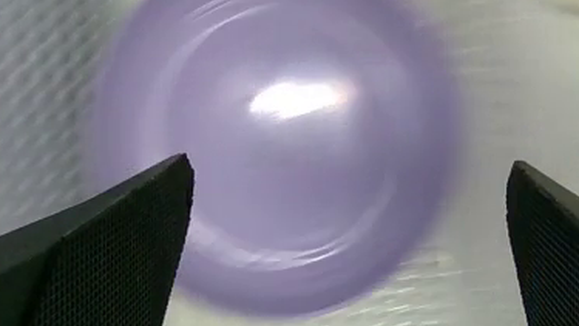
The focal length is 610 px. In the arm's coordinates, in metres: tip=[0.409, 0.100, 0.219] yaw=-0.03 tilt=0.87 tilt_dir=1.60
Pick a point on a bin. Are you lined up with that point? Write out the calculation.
Bin: at (18, 33)
Where the gripper would land if lowered straight down: (385, 126)
Offset right in the image ≈ -0.175 m
Offset up in the image ≈ 0.045 m
Image right, in the arm's axes = (cos(yaw), sin(yaw)) = (cos(-0.03), sin(-0.03)) = (1.000, -0.030)
Image up, in the arm's axes = (-sin(yaw), cos(yaw)) = (0.030, 1.000)
Move = offset right × image right + offset up × image up = -0.175 × (1.000, -0.030) + 0.045 × (0.030, 1.000) = (-0.174, 0.050) m
New position = tip + move = (0.409, 0.100) + (-0.174, 0.050) = (0.235, 0.150) m
Distance to move = √((-0.174)² + 0.050²) = 0.181 m
Lined up (within 0.02 m)? 0.181 ≥ 0.02, so no
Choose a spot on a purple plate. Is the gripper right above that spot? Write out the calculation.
Purple plate: at (277, 125)
Where the gripper would land if lowered straight down: (385, 126)
Offset right in the image ≈ -0.063 m
Offset up in the image ≈ -0.001 m
Image right, in the arm's axes = (cos(yaw), sin(yaw)) = (cos(-0.03), sin(-0.03)) = (1.000, -0.030)
Image up, in the arm's axes = (-sin(yaw), cos(yaw)) = (0.030, 1.000)
Move = offset right × image right + offset up × image up = -0.063 × (1.000, -0.030) + (-0.001) × (0.030, 1.000) = (-0.063, 0.001) m
New position = tip + move = (0.409, 0.100) + (-0.063, 0.001) = (0.346, 0.101) m
Distance to move = √((-0.063)² + 0.001²) = 0.063 m
Lined up (within 0.02 m)? 0.063 ≥ 0.02, so no
